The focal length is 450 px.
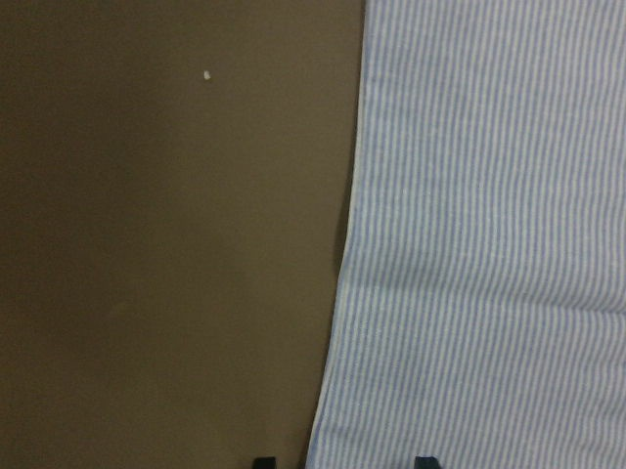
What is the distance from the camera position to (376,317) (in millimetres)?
154

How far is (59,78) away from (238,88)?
0.058 metres

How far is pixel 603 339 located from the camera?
6.08 inches

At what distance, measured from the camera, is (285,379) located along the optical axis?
0.155 metres

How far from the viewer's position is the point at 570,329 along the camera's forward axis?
0.154 metres

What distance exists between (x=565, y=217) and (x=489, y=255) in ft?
0.095

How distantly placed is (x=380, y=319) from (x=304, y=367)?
1.19 inches

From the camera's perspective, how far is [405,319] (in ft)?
0.507

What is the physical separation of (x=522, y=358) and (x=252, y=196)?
0.350ft

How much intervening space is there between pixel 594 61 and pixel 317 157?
0.097 metres

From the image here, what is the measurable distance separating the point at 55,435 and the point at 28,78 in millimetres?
120

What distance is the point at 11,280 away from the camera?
15.1cm

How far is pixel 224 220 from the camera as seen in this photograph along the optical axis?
0.496 feet

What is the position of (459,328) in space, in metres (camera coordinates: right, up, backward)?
(0.049, -0.031, -0.154)

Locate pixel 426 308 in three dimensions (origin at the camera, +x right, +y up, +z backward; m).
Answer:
(0.039, -0.024, -0.155)

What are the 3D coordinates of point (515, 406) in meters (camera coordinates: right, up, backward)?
(0.069, -0.058, -0.156)

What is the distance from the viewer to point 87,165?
0.150 meters

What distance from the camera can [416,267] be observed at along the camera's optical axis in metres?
0.152
